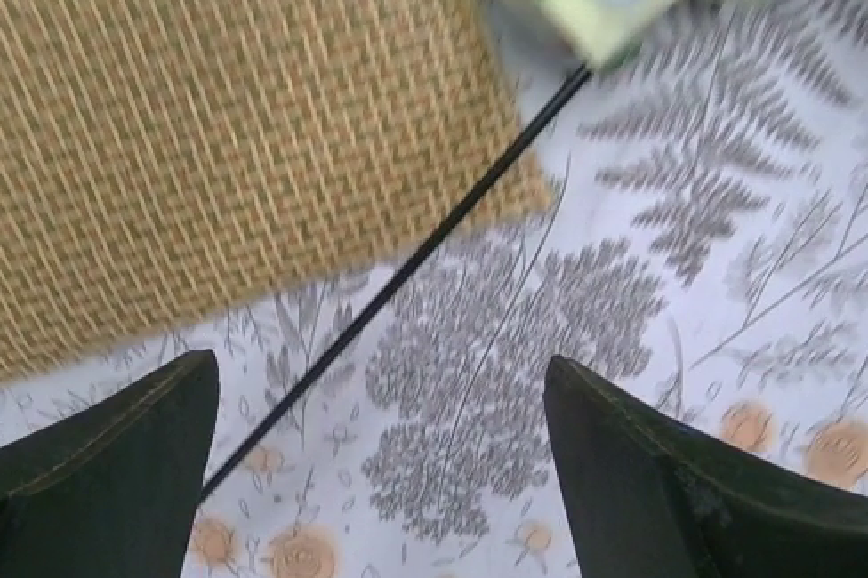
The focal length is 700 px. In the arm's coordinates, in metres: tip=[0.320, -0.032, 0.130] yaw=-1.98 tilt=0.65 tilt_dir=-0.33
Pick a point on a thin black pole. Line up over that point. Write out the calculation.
Thin black pole: at (573, 84)
Where the gripper would land: (403, 266)
Gap right in the picture ≈ 0.056 m
Gap up in the picture ≈ 0.065 m
Picture right, in the arm's axes = (cos(yaw), sin(yaw)) = (cos(-1.98), sin(-1.98)) = (-0.398, -0.917)
Picture up, in the arm's axes = (-sin(yaw), cos(yaw)) = (0.917, -0.398)
Move = gap right · picture right + gap up · picture up = 0.056 · (-0.398, -0.917) + 0.065 · (0.917, -0.398) = (0.037, -0.077) m
Goal = tip + move = (0.320, -0.032) + (0.037, -0.077) = (0.357, -0.109) m
Distance to move = √(0.037² + (-0.077)²) = 0.085 m
Already lined up (within 0.02 m)? 0.085 ≥ 0.02, so no
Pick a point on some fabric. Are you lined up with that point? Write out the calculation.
Fabric: at (150, 93)
Where the gripper would land: (403, 266)
Gap right in the picture ≈ -0.085 m
Gap up in the picture ≈ 0.060 m
Picture right, in the arm's axes = (cos(yaw), sin(yaw)) = (cos(-1.98), sin(-1.98)) = (-0.398, -0.917)
Picture up, in the arm's axes = (-sin(yaw), cos(yaw)) = (0.917, -0.398)
Move = gap right · picture right + gap up · picture up = -0.085 · (-0.398, -0.917) + 0.060 · (0.917, -0.398) = (0.089, 0.054) m
Goal = tip + move = (0.320, -0.032) + (0.089, 0.054) = (0.409, 0.022) m
Distance to move = √(0.089² + 0.054²) = 0.104 m
Lined up (within 0.02 m)? 0.104 ≥ 0.02, so no
